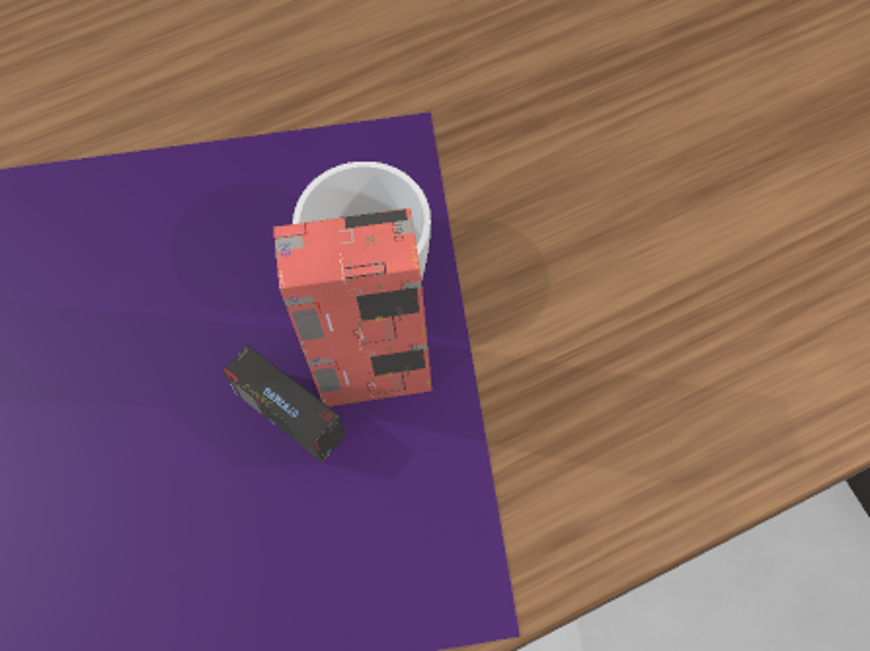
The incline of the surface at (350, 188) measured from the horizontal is 85°.
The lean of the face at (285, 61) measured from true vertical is 90°.
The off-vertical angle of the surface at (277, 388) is 90°.
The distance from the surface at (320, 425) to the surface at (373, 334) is 7.9 centimetres.
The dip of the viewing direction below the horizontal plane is 68°.
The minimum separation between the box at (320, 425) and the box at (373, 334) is 0.6 centimetres.
